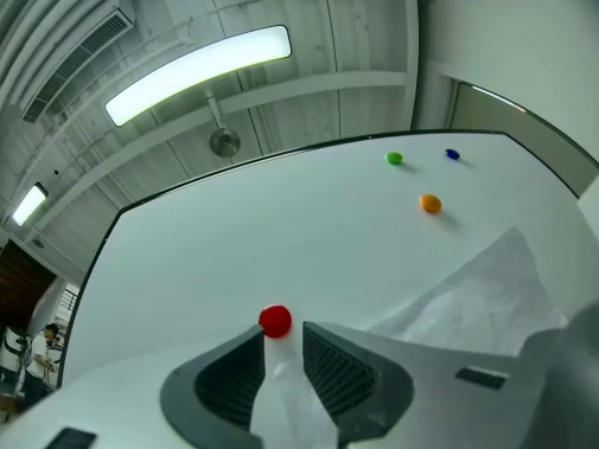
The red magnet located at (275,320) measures 3 cm across.
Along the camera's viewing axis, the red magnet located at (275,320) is 15 cm out.
